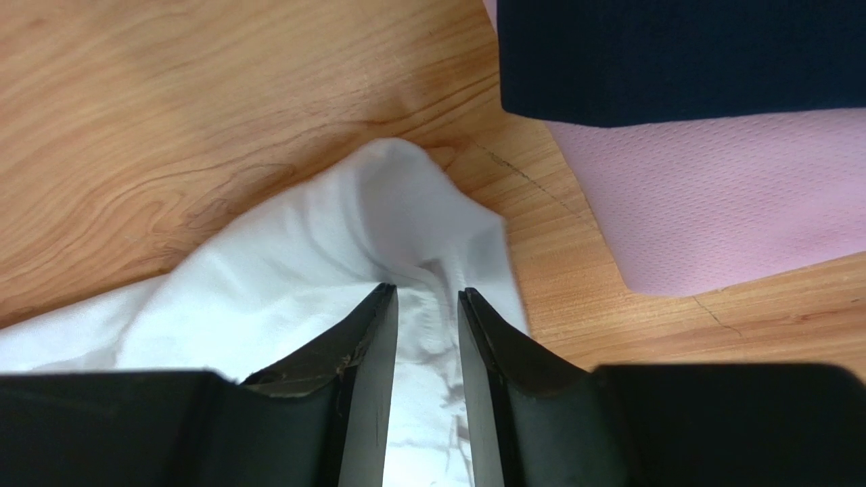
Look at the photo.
If you covered the right half of this photo with your hand, would most of the navy t-shirt at x=691, y=61 still be visible?
no
If the pink t-shirt at x=732, y=203 gets towed away from the middle of the image, which side goes last, right or left?
left
